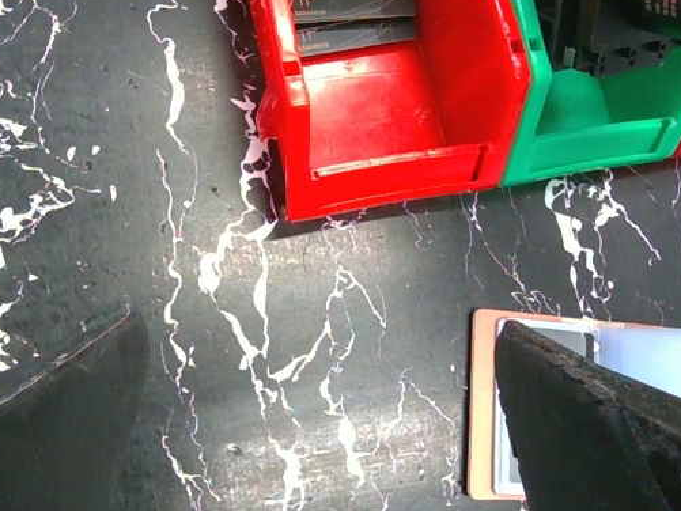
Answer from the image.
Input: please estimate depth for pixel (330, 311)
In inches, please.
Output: Estimated at 12.5 inches.
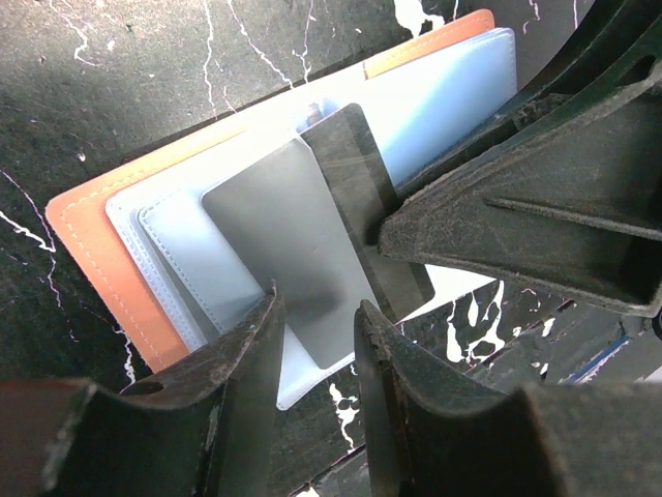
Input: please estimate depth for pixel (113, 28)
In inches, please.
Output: Estimated at 4.3 inches.
